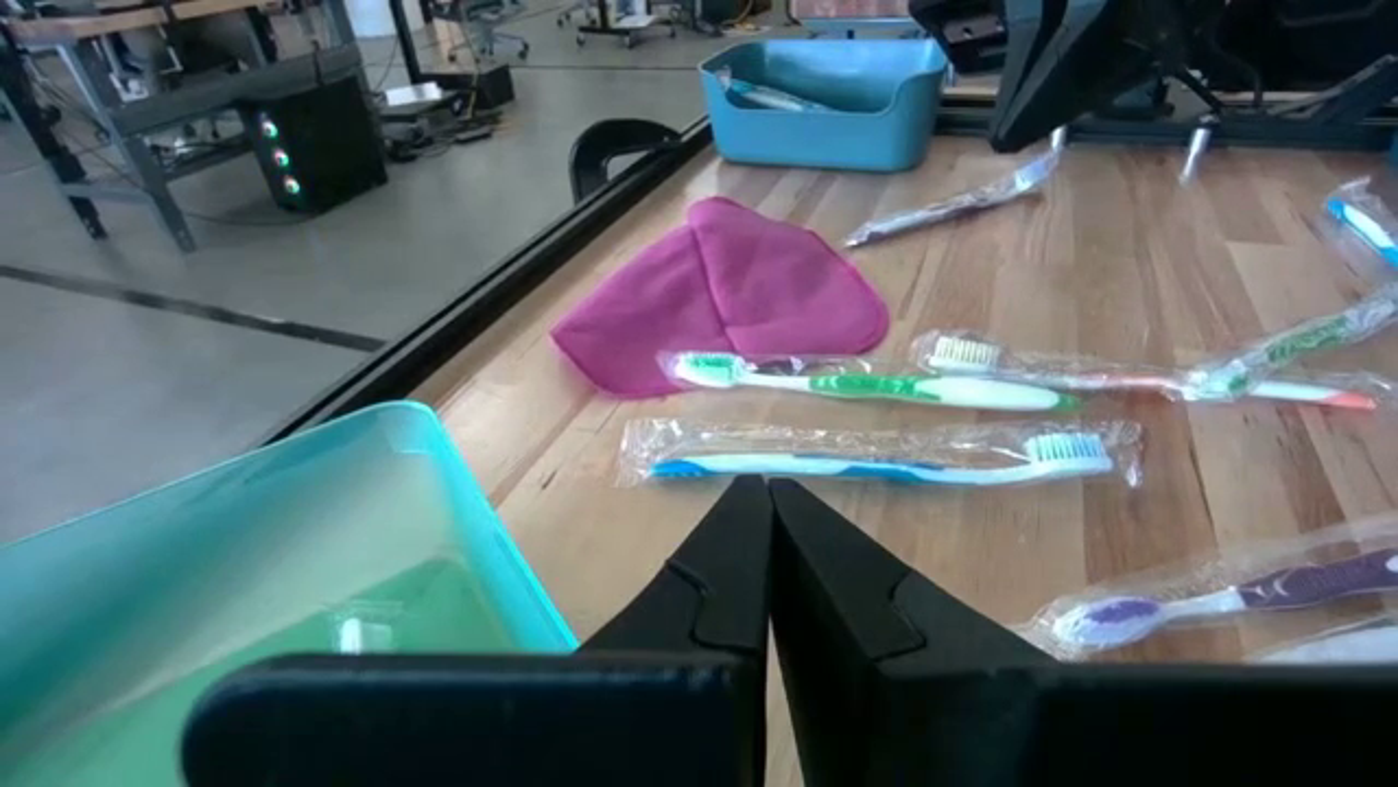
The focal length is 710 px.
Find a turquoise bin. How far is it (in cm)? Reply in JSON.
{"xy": [870, 77], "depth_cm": 65.7}
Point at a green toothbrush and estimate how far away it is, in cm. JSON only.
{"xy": [711, 370], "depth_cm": 35.0}
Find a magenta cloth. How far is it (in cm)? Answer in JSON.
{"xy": [739, 287], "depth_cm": 42.1}
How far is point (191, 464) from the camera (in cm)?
186.5
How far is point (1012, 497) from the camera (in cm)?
27.9
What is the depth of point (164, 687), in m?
0.238
